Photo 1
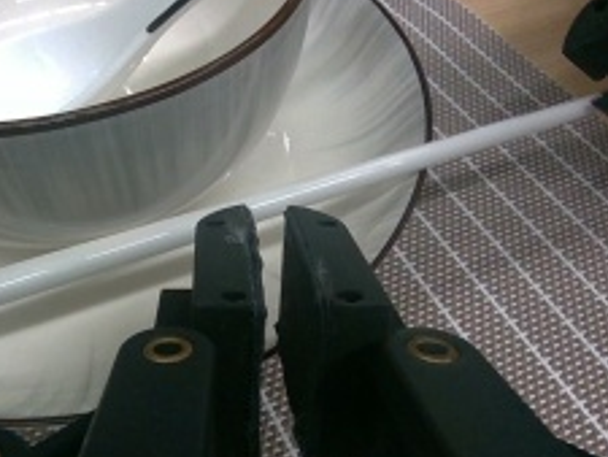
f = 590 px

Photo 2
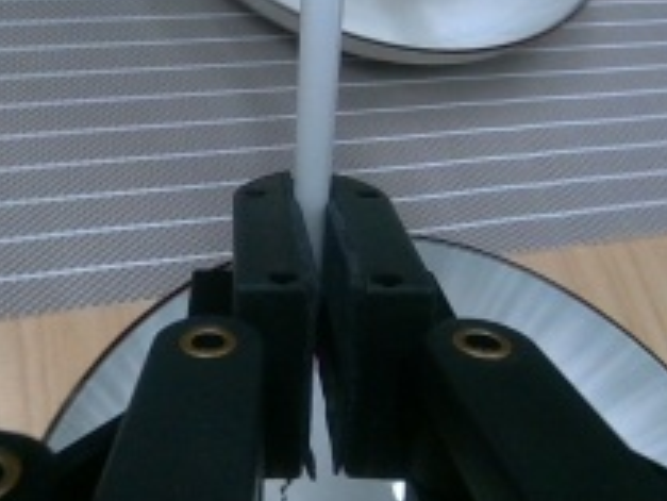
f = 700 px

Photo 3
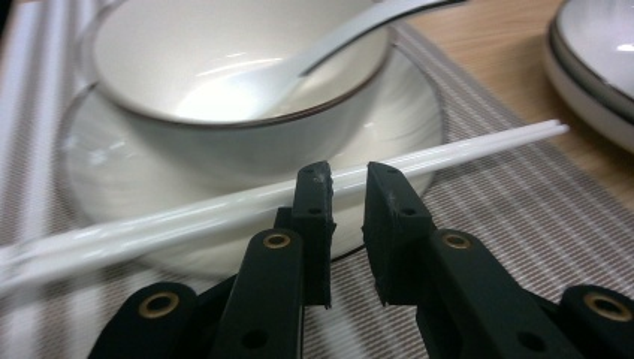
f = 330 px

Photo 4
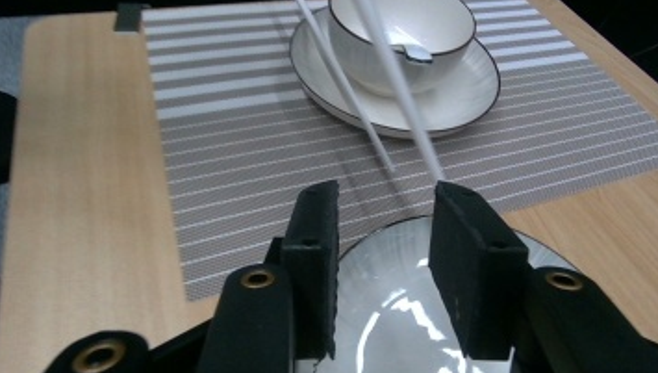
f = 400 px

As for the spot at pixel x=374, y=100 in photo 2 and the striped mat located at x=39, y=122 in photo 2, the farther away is the spot at pixel x=374, y=100 in photo 2.
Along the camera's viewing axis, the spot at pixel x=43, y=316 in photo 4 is 0.218m out.
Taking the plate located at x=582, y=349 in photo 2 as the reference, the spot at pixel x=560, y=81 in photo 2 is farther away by 0.098m.
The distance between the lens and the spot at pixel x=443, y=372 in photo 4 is 0.209m.
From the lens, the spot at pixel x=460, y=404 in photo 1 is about 0.064m away.
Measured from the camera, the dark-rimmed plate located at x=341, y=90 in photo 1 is 0.179m away.
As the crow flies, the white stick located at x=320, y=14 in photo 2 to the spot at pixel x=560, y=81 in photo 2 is 0.224m.
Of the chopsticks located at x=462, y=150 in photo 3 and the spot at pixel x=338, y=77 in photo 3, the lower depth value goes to the chopsticks located at x=462, y=150 in photo 3.
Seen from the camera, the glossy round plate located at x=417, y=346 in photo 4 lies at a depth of 0.215m.
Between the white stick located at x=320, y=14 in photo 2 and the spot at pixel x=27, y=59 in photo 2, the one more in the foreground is the white stick located at x=320, y=14 in photo 2.
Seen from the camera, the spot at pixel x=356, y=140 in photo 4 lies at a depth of 0.322m.
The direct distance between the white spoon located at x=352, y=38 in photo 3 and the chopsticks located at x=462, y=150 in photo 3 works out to 0.069m.
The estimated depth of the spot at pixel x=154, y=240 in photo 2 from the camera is 0.211m.
